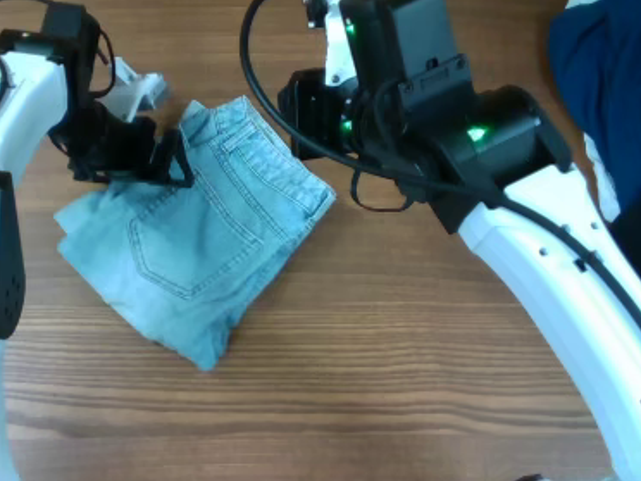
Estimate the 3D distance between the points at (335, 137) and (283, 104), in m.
0.099
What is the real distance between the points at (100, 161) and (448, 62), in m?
0.433
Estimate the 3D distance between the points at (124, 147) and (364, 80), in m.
0.366
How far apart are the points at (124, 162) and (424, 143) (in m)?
0.419
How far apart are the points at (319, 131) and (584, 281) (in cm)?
25.2
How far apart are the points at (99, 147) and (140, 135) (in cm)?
4.6
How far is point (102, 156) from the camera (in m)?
0.829
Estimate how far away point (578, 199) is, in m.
0.447
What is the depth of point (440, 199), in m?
0.486
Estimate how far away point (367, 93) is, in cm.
57.2
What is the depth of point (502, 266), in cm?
47.1
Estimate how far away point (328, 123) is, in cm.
61.2
